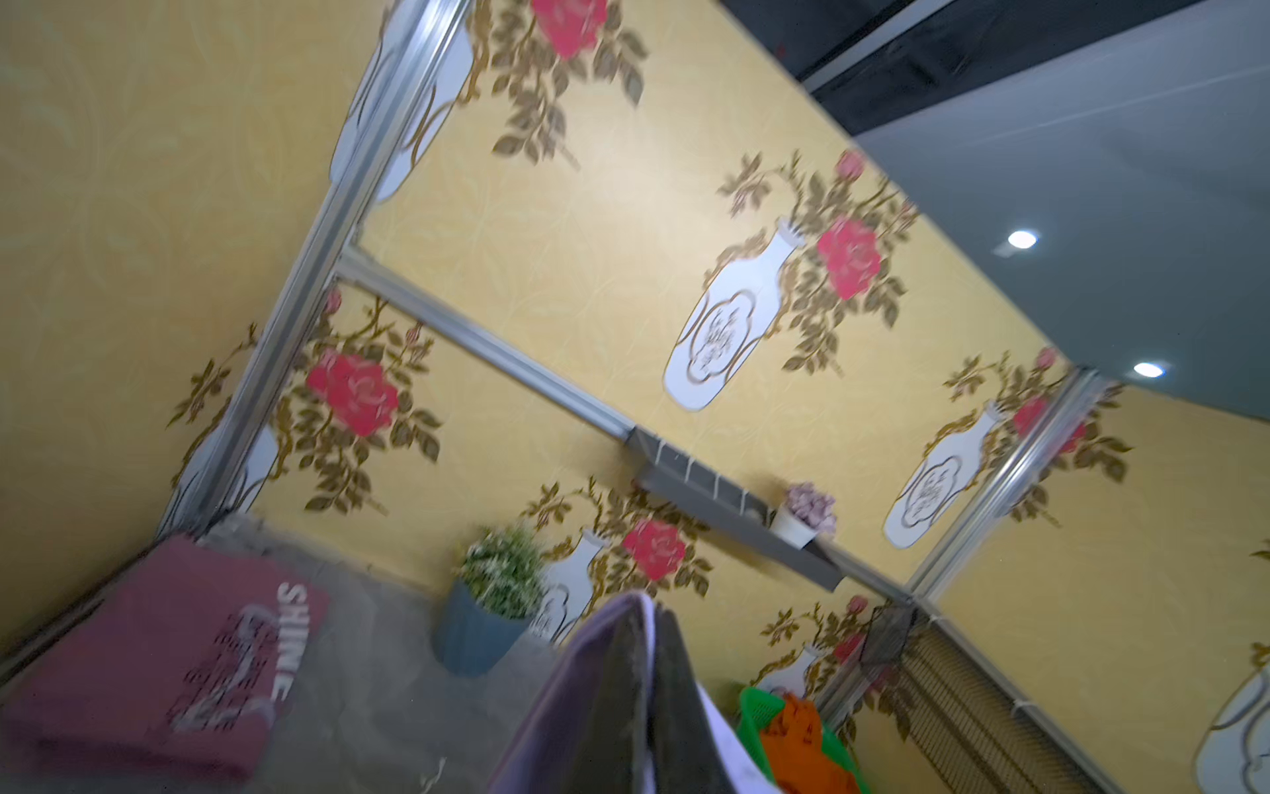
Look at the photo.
Estimate the potted plant located at (496,593)'s real width, not how big it looks in the image. I need it in meters. No need to be exact. Number only.
0.12
How far from the camera would you say the potted plant located at (496,593) is? I need it in meters. No need to be exact. Number only.
0.64
Now find how far the blue-grey ribbed pot located at (473,638) is from the potted plant located at (496,593). I need it in meters. No need to be exact. Number only.
0.06
